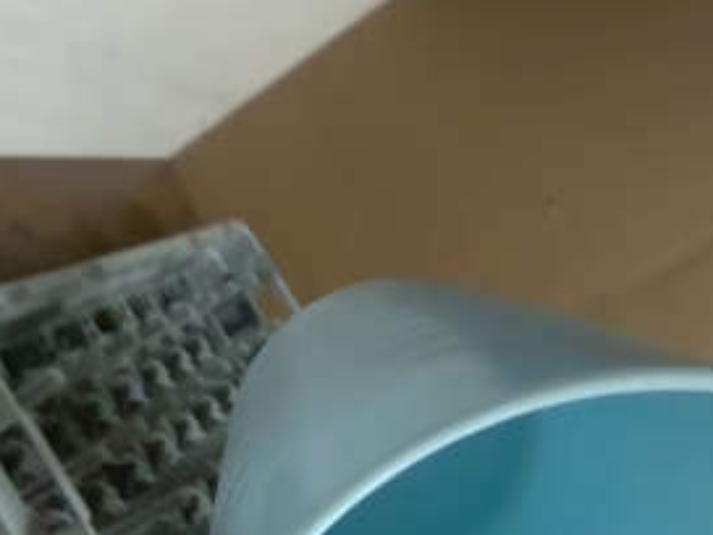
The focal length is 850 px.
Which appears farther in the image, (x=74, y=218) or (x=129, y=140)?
(x=129, y=140)

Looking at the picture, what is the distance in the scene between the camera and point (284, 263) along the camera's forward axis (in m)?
1.047

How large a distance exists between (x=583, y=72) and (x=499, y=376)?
0.936m

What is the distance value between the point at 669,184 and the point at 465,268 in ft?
0.742

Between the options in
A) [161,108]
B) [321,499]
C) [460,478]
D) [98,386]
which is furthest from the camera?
[161,108]

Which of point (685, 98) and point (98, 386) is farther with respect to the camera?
point (685, 98)

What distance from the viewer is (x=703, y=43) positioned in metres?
0.931

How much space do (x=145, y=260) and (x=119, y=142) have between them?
11.17 inches

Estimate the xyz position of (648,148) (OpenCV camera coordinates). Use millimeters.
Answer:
(300, -125, 953)

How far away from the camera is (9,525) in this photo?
1.420ft

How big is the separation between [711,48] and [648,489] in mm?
895

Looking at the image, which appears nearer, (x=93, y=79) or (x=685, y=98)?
(x=93, y=79)

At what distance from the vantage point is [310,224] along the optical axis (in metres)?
1.036

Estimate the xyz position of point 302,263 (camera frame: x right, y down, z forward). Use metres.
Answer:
(-0.069, -0.005, 1.043)

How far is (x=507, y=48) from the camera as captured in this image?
0.968m

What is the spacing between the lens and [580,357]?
77mm

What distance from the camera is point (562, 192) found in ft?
3.200

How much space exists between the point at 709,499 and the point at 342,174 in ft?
2.998

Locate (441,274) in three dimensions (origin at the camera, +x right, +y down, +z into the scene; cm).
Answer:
(9.3, 0.8, 101.2)

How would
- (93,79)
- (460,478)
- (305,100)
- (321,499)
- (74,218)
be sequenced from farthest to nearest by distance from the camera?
1. (305,100)
2. (74,218)
3. (93,79)
4. (460,478)
5. (321,499)

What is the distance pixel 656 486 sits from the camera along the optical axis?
128 mm

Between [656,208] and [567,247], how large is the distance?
0.097 metres

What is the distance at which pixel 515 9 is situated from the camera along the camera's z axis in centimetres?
96.1
